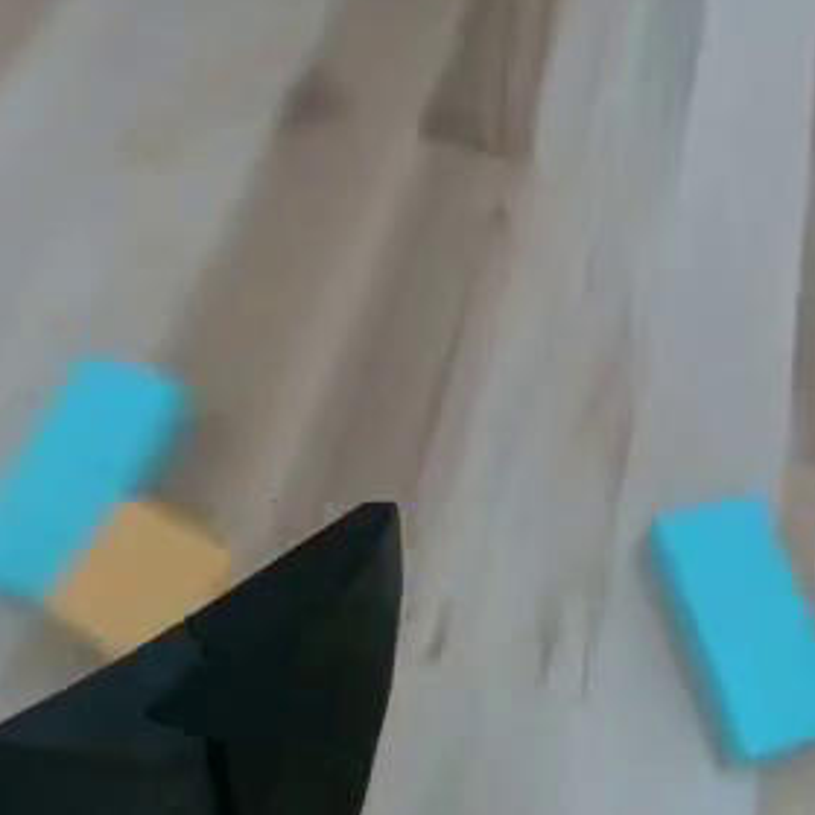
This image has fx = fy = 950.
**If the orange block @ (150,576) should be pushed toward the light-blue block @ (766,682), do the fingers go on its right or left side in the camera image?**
left

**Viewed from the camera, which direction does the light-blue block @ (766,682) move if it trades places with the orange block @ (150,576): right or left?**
left

